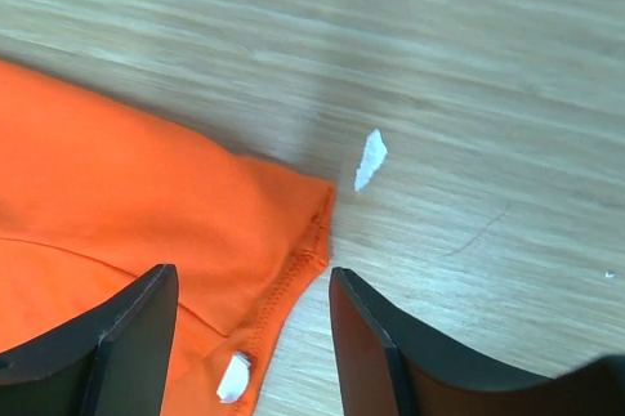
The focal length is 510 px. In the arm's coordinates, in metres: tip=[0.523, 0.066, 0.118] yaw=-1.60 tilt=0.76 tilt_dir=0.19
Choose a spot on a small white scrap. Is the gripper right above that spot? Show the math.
Small white scrap: at (376, 151)
Where the gripper would land: (293, 228)
Error right in the picture ~ 0.037 m
Error up in the picture ~ 0.036 m
Picture right, in the arm's axes = (cos(yaw), sin(yaw)) = (cos(-1.60), sin(-1.60)) = (-0.029, -1.000)
Picture up, in the arm's axes = (-sin(yaw), cos(yaw)) = (1.000, -0.029)
Move = error right * picture right + error up * picture up = 0.037 * (-0.029, -1.000) + 0.036 * (1.000, -0.029) = (0.035, -0.038) m
Goal = tip + move = (0.523, 0.066) + (0.035, -0.038) = (0.558, 0.028) m
Length of the move = sqrt(0.035**2 + (-0.038)**2) = 0.052 m
Lined up (within 0.02 m)? 0.052 >= 0.02, so no
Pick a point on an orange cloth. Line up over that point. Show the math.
Orange cloth: at (13, 195)
Where the gripper would land: (293, 228)
Error right in the picture ~ -0.157 m
Error up in the picture ~ 0.010 m
Picture right, in the arm's axes = (cos(yaw), sin(yaw)) = (cos(-1.60), sin(-1.60)) = (-0.029, -1.000)
Picture up, in the arm's axes = (-sin(yaw), cos(yaw)) = (1.000, -0.029)
Move = error right * picture right + error up * picture up = -0.157 * (-0.029, -1.000) + 0.010 * (1.000, -0.029) = (0.015, 0.157) m
Goal = tip + move = (0.523, 0.066) + (0.015, 0.157) = (0.538, 0.223) m
Length of the move = sqrt(0.015**2 + 0.157**2) = 0.158 m
Lined up before moving (within 0.02 m)? 0.158 >= 0.02, so no
